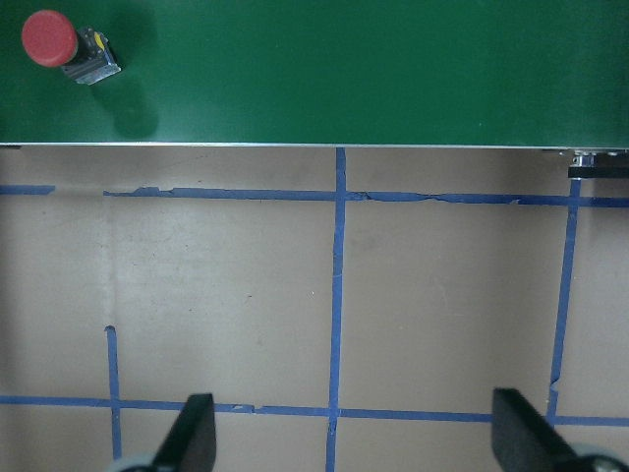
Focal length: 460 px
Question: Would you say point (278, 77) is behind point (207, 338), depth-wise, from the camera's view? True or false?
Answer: False.

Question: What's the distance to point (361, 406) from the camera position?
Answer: Relative to the camera, point (361, 406) sits at a depth of 19.9 inches.

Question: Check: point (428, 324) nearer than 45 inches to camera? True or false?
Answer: True.

